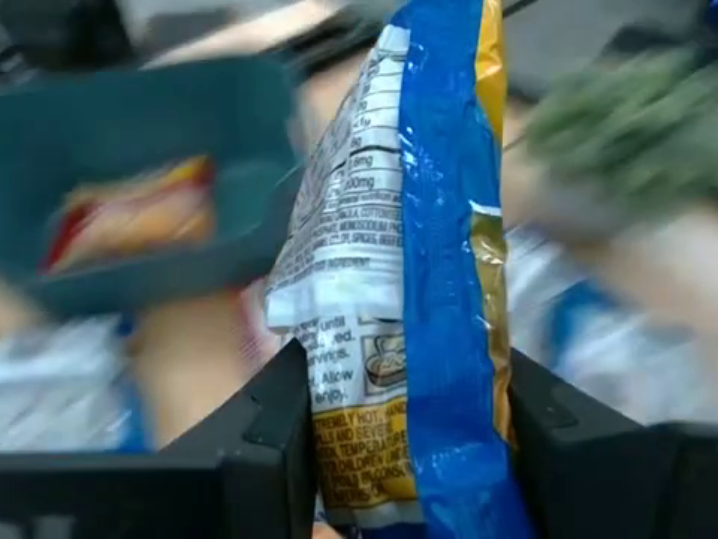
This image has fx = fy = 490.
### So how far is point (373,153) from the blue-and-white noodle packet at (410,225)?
About 1.6 centimetres

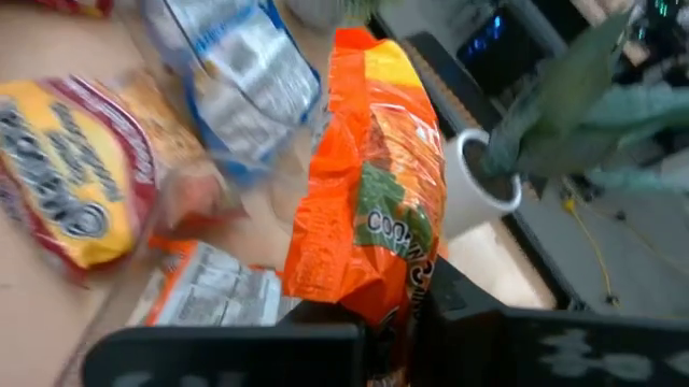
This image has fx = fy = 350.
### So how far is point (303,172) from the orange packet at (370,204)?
About 25.9 centimetres

